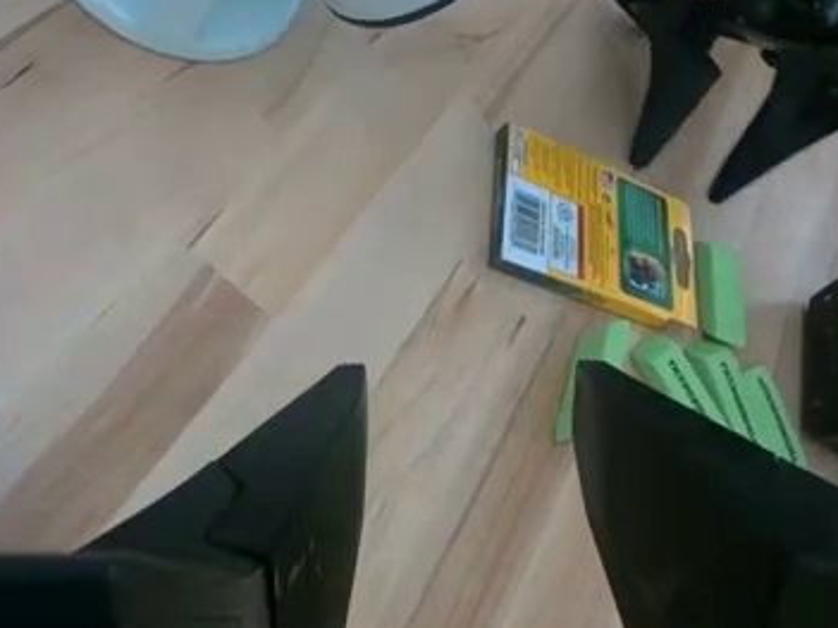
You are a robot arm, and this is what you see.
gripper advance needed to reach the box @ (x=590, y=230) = 0.245 m
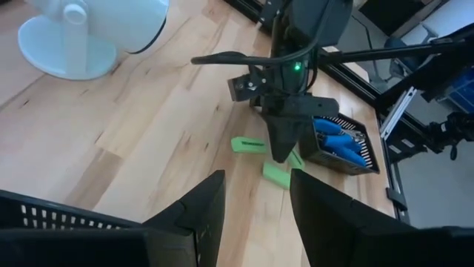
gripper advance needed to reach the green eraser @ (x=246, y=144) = 0.254 m
